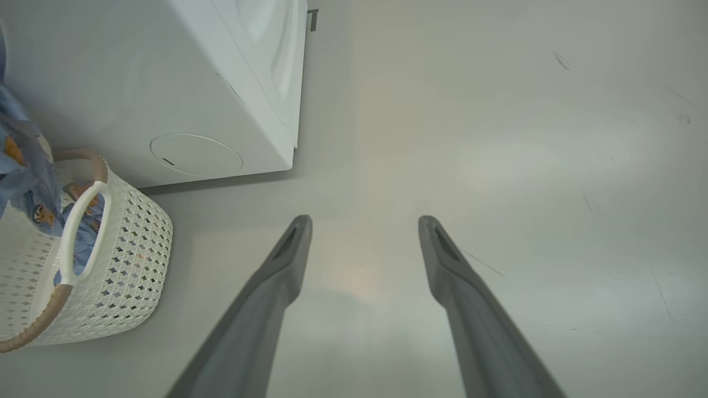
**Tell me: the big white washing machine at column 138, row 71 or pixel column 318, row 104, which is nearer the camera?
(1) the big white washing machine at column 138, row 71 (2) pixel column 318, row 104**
1

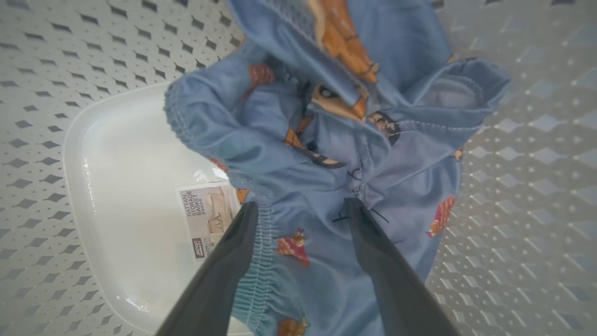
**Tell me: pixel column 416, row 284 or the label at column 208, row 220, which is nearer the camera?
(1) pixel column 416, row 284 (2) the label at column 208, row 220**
1

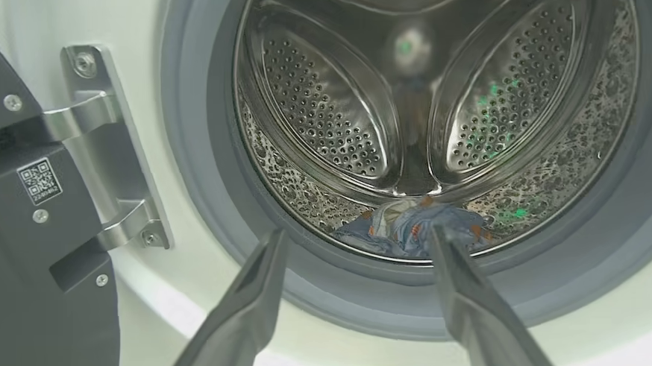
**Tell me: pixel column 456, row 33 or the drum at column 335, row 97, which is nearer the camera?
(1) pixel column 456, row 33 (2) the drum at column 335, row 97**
1

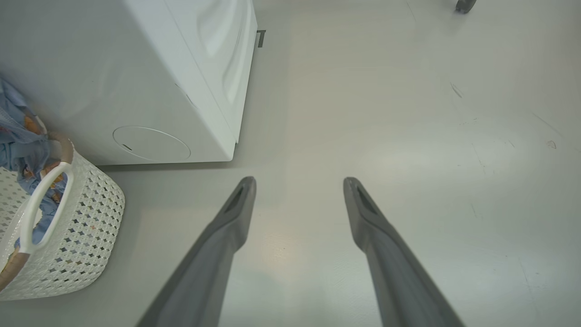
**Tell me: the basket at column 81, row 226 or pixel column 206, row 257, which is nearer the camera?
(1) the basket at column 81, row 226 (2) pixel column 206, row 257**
2

